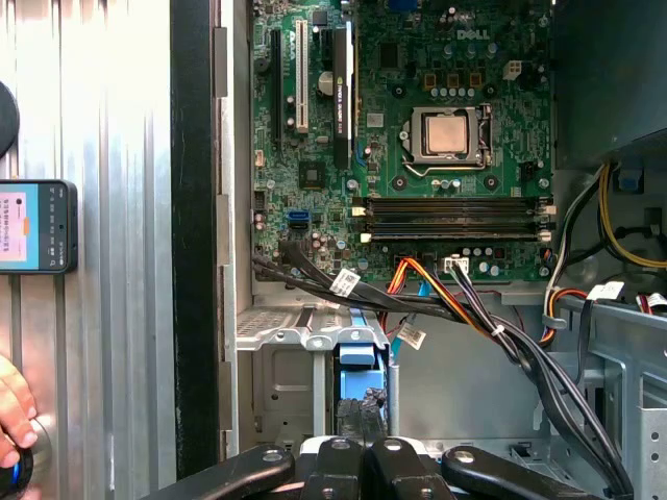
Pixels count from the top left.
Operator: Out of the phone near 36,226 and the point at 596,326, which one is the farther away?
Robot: phone near 36,226
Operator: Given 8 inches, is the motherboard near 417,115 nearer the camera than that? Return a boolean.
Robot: False
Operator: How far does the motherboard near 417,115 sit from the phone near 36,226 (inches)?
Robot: 13.0
